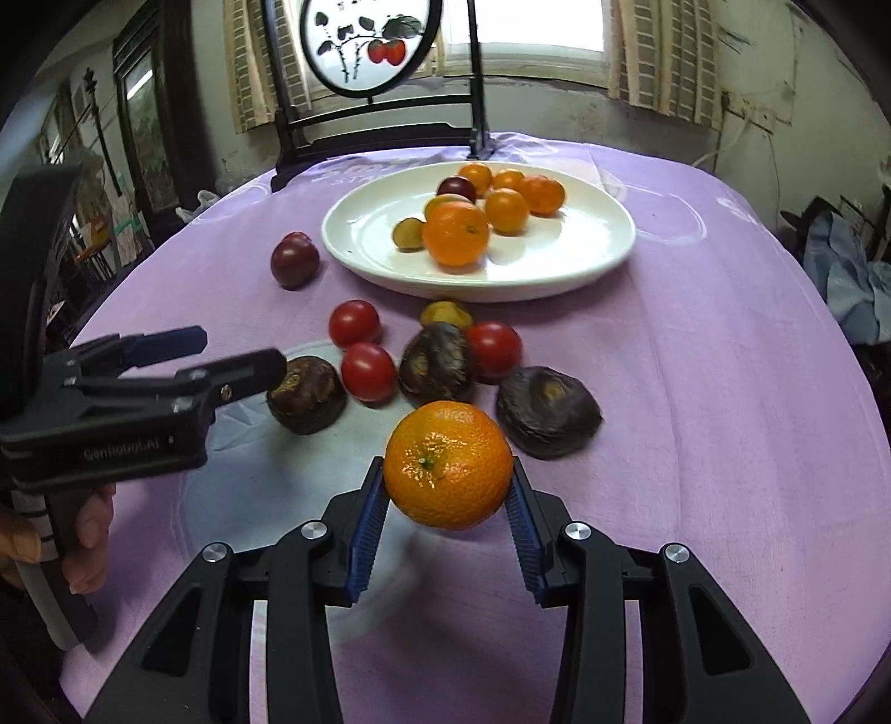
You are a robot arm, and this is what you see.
Please check if the smooth orange fruit at column 446, row 458's width goes beyond 0.7 inches.
yes
Give me the range from the camera to the smooth orange fruit at column 446, row 458. Round it.
4 inches
